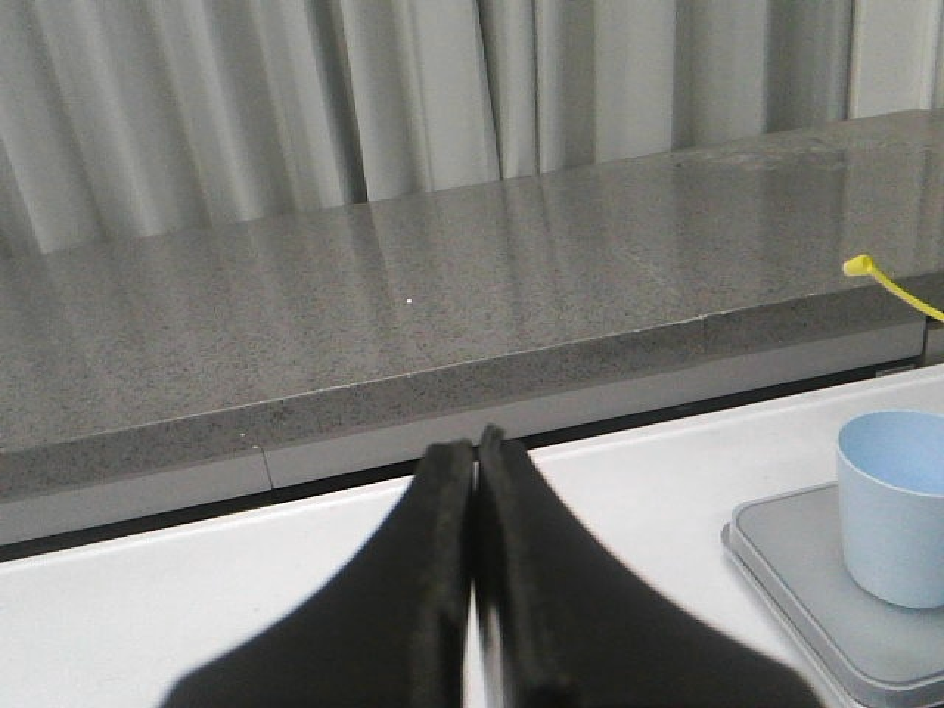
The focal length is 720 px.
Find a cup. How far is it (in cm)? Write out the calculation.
Pixel: (890, 449)
Opposite edges: (890, 410), (890, 602)
Size in the image = 602 - 410 = 192 px
Real size ≈ 10.0 cm
Depth = focal length · real size / size in the image = 720 · 10.0 / 192 = 37.5 cm
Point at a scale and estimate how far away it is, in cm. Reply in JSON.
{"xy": [876, 649], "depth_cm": 36.3}
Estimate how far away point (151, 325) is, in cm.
75.0
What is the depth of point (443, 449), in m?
0.114
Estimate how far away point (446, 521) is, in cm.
9.0
